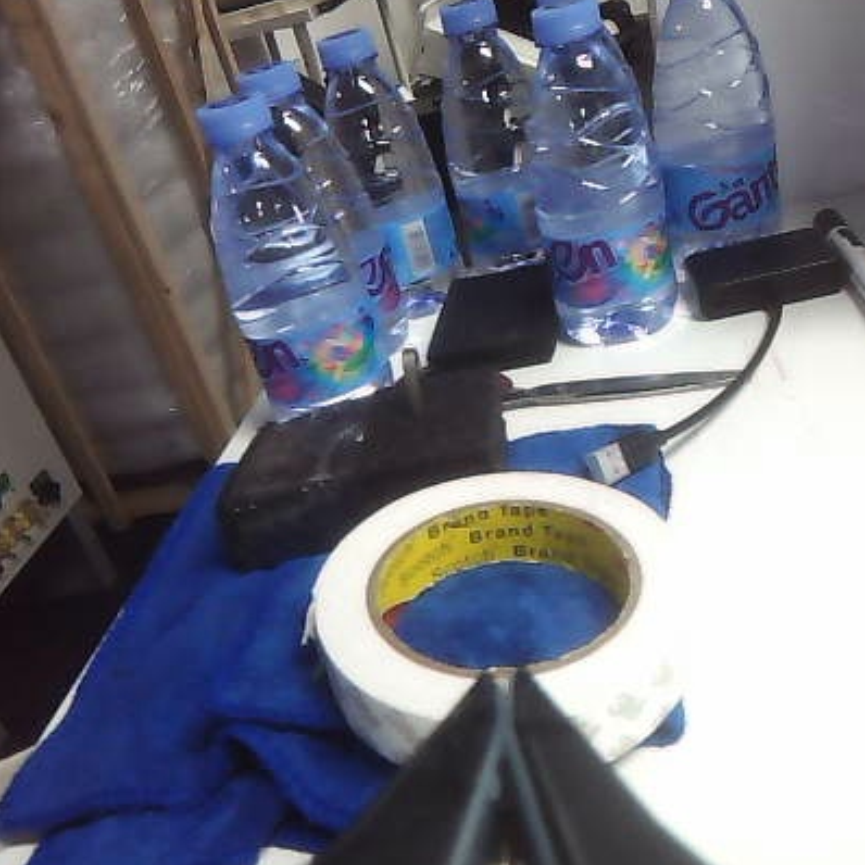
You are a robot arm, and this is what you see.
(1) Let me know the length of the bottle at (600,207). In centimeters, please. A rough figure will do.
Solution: Best guess, 17 cm.
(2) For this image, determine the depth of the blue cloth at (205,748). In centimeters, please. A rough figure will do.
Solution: Somewhere near 32 cm.
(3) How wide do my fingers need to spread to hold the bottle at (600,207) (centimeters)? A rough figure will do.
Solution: It measures about 6 cm.
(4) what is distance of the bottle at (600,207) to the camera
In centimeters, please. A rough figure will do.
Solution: The camera is 49 cm from the bottle at (600,207).
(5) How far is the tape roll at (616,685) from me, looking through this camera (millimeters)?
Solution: It's 273 mm away.
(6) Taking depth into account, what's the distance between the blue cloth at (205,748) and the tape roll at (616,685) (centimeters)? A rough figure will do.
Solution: Approximately 14 cm.
